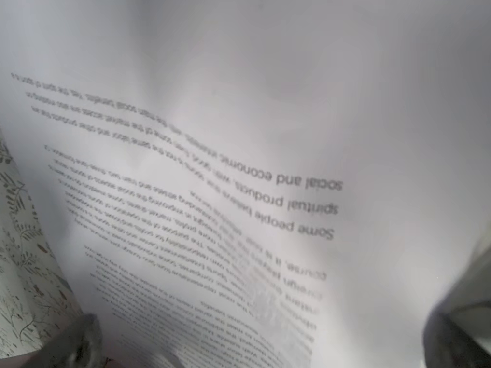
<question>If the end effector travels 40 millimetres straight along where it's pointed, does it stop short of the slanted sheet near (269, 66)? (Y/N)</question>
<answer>N</answer>
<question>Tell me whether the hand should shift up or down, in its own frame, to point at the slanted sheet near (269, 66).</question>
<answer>up</answer>
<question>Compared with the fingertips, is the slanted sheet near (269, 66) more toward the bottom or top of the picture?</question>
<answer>top</answer>
